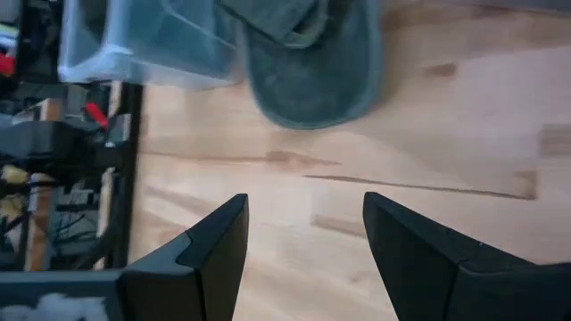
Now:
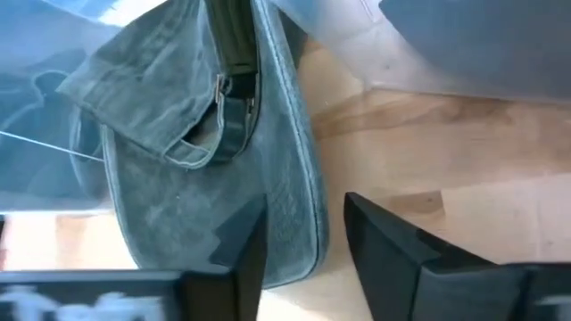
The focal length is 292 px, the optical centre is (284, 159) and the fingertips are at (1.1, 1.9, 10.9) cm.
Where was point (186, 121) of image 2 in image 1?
[294, 18]
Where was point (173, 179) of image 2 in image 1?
[283, 58]
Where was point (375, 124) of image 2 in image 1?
[427, 20]
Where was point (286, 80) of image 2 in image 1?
out of view
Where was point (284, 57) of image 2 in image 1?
out of view
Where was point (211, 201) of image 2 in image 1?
[308, 72]
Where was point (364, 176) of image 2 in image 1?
[413, 54]
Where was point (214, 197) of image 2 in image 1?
[311, 70]
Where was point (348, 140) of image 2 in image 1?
[408, 30]
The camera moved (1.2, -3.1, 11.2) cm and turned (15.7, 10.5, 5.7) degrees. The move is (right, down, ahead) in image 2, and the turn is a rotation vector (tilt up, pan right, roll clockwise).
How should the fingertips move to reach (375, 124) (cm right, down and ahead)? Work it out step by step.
Same point in image 1: (427, 20)
Lens distortion: small
Without the rotation = (427, 20) rotated by (-15.7, -10.5, -5.7) degrees = (348, 105)
Shift in x = 348 − 375 = -27 px
Pixels from centre = 348 − 284 = 64 px
Depth = (focal length × move right − pixels from centre × move ahead) ÷ shift = (292 × 1.2 − 64 × 11.2) ÷ (-27) = (350.4 − 716.8) ÷ (-27) = -366.4 ÷ (-27) = 13.6 cm
Right of the camera = (x − centre x) × depth ÷ focal length = (375 − 284) × 13.6 ÷ 292 = 4.2 cm
Down from the camera = (y − centre y) × depth ÷ focal length = (124 − 159) × 13.6 ÷ 292 = -1.6 cm
Offset = (right, down, depth) − fingertips = (4.2, -1.6, 13.6) − (1.1, 1.9, 10.9) = (3.1, -3.5, 2.7) cm
Between the fingers? no
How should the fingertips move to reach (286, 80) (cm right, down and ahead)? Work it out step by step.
Same point in image 1: out of view, so can't triangulate
Estimated depth ≈ 10.4 cm
Right of the camera = (x − centre x) × depth ÷ focal length = (286 − 284) × 10.4 ÷ 292 = 0.1 cm
Down from the camera = (y − centre y) × depth ÷ focal length = (80 − 159) × 10.4 ÷ 292 = -2.8 cm
Offset = (right, down, depth) − fingertips = (0.1, -2.8, 10.4) − (1.1, 1.9, 10.9) = (-1.0, -4.7, -0.5) cm
Between the fingers? no
